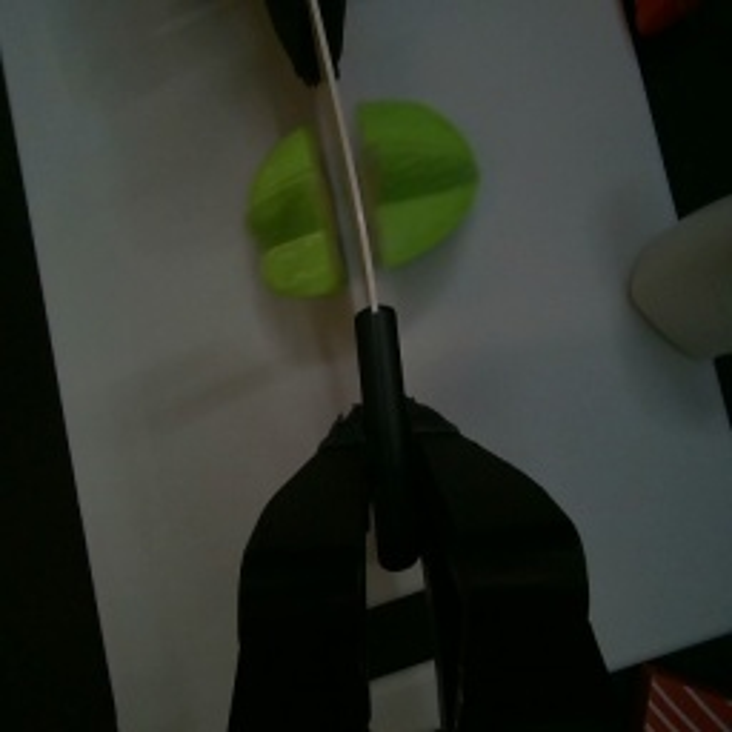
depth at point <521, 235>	19.1 cm
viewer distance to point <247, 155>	19.9 cm
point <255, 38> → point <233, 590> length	18.3 cm
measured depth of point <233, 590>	18.6 cm
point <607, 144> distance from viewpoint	19.2 cm
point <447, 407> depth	18.8 cm
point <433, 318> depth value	19.0 cm
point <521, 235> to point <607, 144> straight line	4.8 cm
